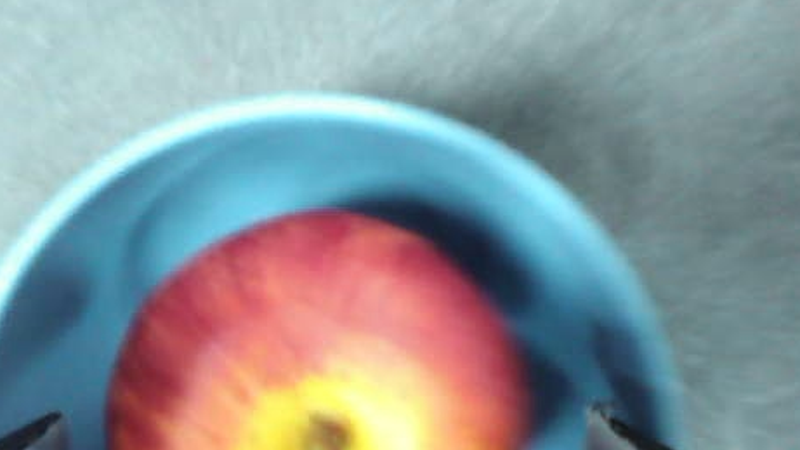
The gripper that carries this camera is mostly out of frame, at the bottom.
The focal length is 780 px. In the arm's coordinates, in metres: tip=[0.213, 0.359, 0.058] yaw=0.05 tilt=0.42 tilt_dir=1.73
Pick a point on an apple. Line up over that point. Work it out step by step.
Apple: pixel (316, 405)
Where the gripper would land: (335, 433)
Gap right in the image ≈ -0.003 m
Gap up in the image ≈ 0.006 m
Image right, in the arm's axes = (cos(yaw), sin(yaw)) = (cos(0.05), sin(0.05)) = (0.999, 0.050)
Image up, in the arm's axes = (-sin(yaw), cos(yaw)) = (-0.050, 0.999)
Move = gap right × image right + gap up × image up = -0.003 × (0.999, 0.050) + 0.006 × (-0.050, 0.999) = (-0.003, 0.006) m
New position = tip + move = (0.213, 0.359) + (-0.003, 0.006) = (0.210, 0.365) m
Distance to move = √((-0.003)² + 0.006²) = 0.007 m
Lined up before moving (within 0.02 m)? 0.007 < 0.02, so yes
